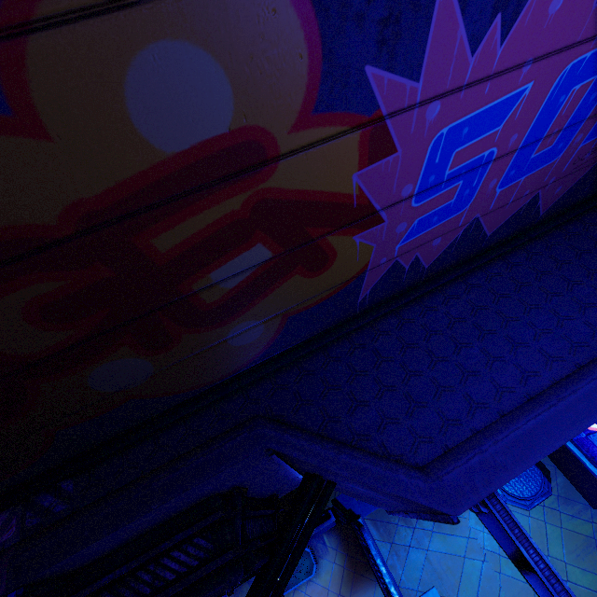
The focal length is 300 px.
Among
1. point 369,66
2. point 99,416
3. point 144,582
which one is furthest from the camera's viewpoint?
point 144,582

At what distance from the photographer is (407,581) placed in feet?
30.2

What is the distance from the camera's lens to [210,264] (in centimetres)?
244

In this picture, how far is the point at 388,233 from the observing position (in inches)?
127

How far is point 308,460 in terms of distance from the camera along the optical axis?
335 centimetres

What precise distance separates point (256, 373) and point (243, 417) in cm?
57

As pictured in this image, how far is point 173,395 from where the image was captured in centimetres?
366

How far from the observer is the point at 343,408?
3732 mm

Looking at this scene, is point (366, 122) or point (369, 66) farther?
point (366, 122)

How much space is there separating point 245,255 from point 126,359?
1528 mm

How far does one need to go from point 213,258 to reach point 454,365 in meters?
3.31

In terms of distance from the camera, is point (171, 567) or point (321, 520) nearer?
point (171, 567)

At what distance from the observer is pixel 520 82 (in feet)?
8.29

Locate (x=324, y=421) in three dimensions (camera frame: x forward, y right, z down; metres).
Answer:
(3.67, 0.32, 1.51)

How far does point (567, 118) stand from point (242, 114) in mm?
3617

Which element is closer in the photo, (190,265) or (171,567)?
(190,265)

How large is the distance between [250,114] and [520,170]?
3413mm

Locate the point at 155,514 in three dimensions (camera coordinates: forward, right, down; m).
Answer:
(3.39, -1.62, 2.45)

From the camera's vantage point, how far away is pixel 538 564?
2.88 meters

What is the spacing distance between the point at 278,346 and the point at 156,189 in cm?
257

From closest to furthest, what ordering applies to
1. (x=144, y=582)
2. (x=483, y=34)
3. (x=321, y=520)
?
1. (x=483, y=34)
2. (x=144, y=582)
3. (x=321, y=520)

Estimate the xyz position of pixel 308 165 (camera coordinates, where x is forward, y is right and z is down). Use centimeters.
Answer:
(218, 7, -97)

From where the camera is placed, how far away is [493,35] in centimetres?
210
